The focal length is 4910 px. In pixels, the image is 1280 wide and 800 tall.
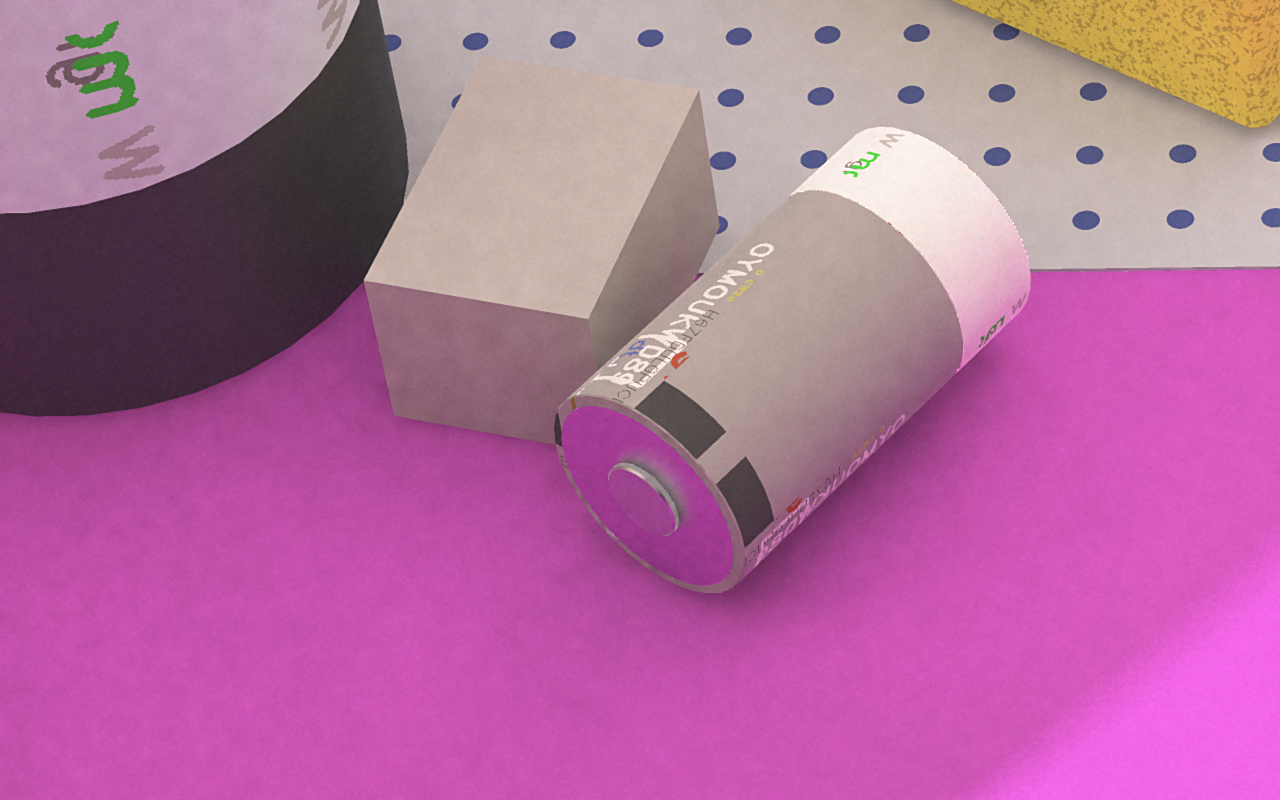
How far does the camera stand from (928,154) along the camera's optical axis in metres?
0.657

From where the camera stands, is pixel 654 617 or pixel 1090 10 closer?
pixel 654 617

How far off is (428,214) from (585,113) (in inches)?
1.09

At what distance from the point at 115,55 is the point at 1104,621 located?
0.149 m

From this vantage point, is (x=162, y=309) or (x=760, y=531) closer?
(x=760, y=531)

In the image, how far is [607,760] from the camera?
2.085 feet

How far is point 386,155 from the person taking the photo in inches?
27.57

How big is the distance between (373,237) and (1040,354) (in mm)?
98

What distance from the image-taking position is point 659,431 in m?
0.630

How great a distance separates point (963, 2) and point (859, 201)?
79mm

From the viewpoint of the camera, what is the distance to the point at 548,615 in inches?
25.74

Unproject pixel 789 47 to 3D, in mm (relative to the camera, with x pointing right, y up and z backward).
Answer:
(22, 52, -724)

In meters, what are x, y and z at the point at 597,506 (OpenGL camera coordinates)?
(-0.006, -0.014, -0.654)

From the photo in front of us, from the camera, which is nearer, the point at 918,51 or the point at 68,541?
the point at 68,541

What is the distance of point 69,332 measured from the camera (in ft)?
2.220

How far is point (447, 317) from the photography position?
662mm

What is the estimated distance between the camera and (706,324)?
2.101 ft

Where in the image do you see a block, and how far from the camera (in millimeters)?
[538,243], 663 millimeters
